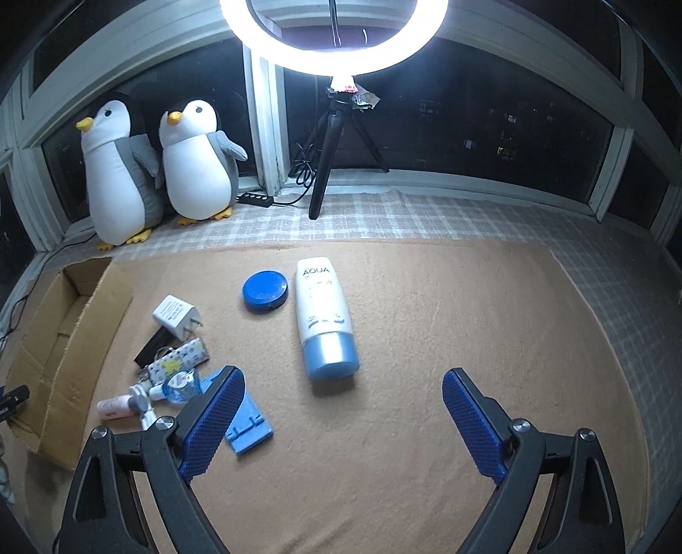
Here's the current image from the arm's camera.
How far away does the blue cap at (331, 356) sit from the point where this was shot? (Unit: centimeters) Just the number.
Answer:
20.2
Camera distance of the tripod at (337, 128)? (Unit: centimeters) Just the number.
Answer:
31.4
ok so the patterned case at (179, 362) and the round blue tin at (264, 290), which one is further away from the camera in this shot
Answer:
round blue tin
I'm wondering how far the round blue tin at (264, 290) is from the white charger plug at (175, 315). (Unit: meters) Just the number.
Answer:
0.100
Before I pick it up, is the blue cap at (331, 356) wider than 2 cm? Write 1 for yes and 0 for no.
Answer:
1
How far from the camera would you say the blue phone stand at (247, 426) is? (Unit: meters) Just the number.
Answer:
0.180
